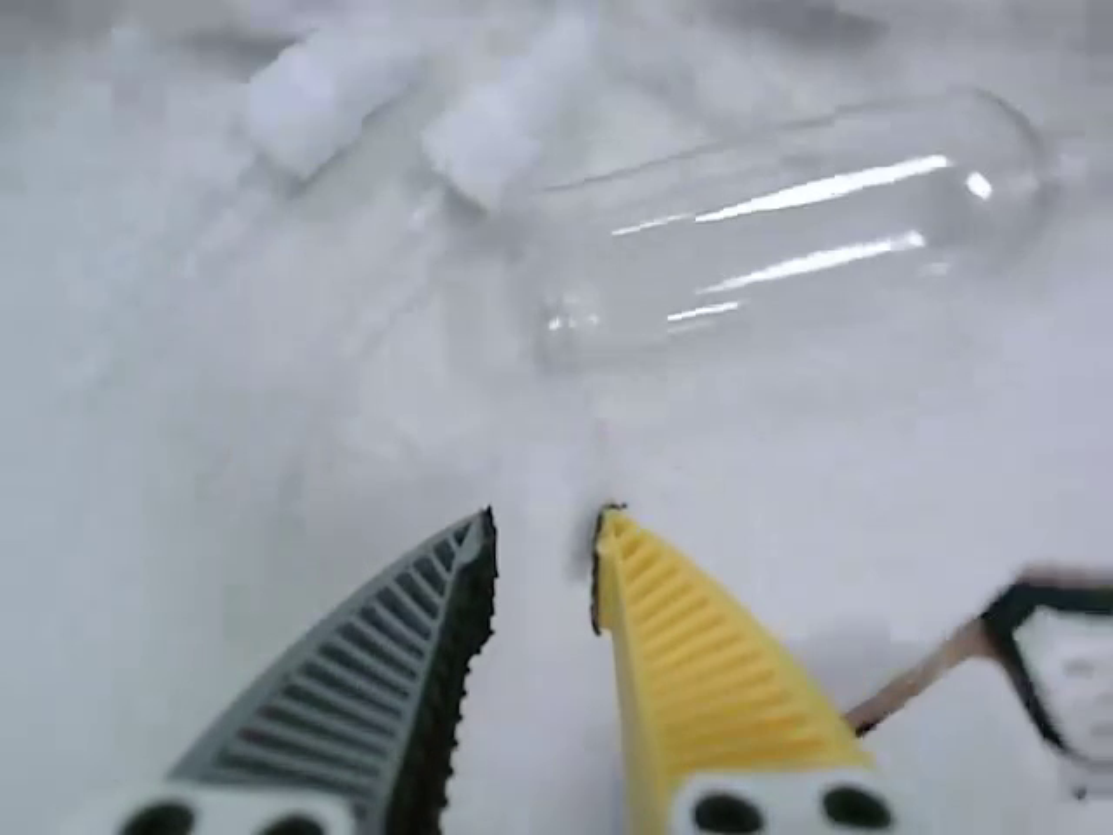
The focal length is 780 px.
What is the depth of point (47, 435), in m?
0.25
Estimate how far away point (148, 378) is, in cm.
23.3
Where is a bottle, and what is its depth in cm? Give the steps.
Location: (658, 253)
Opposite edges: (790, 126), (830, 290)
Apparent span = √((830 - 790)² + (290 - 126)²) = 169 px
Actual span ≈ 3.8 cm
Depth = focal length × actual span / apparent span = 780 × 3.8 / 169 = 17.5 cm
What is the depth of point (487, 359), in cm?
20.4
